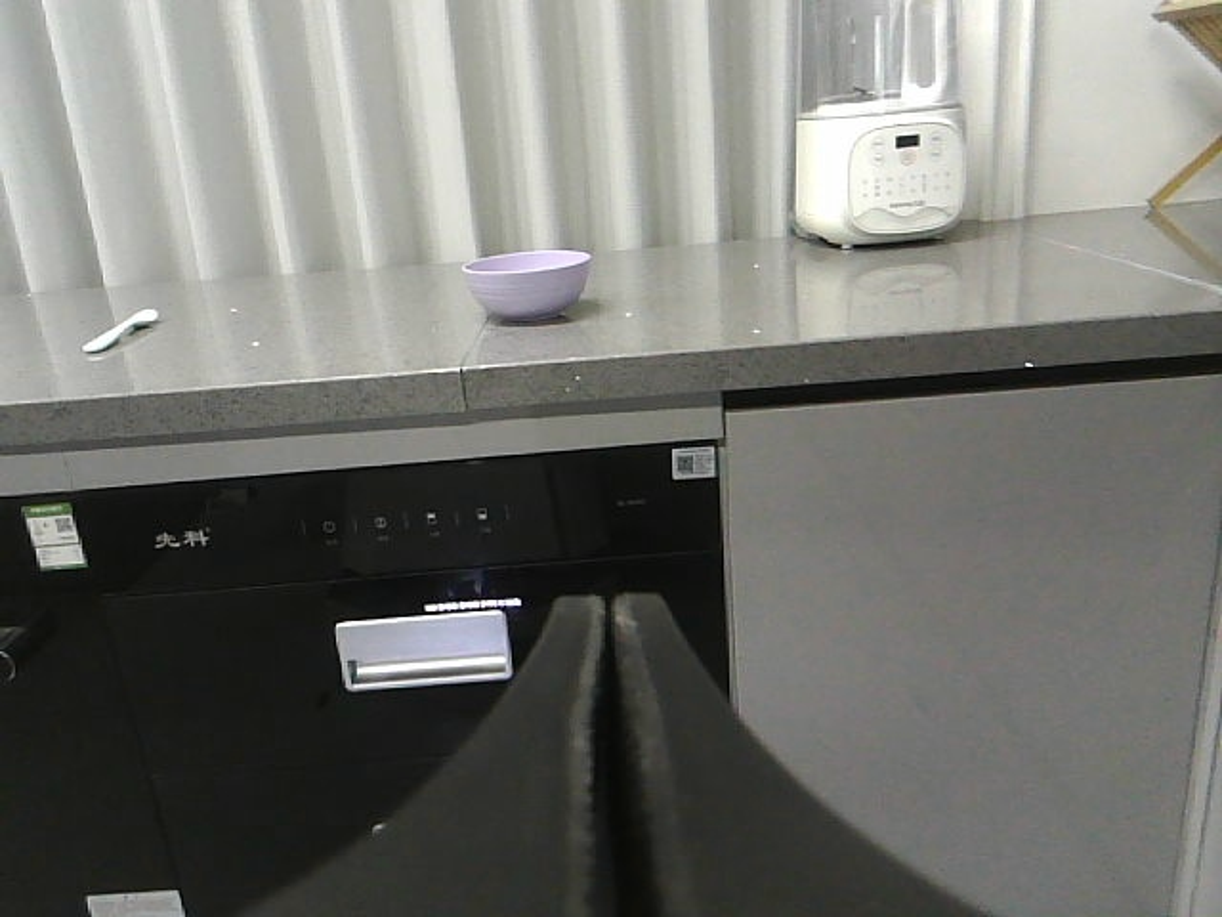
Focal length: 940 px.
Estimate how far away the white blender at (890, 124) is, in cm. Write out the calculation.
Real size ≈ 21.1 cm
Endpoints: (797, 124), (963, 124)
Size in the image = 963 − 797 = 166 px
Depth = focal length × real size ÷ size in the image = 940 × 21.1 ÷ 166 = 119.5 cm
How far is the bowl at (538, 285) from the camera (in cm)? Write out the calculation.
Real size ≈ 11.7 cm
Endpoints: (468, 285), (583, 285)
Size in the image = 583 − 468 = 115 px
Depth = focal length × real size ÷ size in the image = 940 × 11.7 ÷ 115 = 95.6 cm
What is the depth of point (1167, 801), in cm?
101.1
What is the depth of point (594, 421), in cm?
83.8
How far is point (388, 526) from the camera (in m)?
0.863
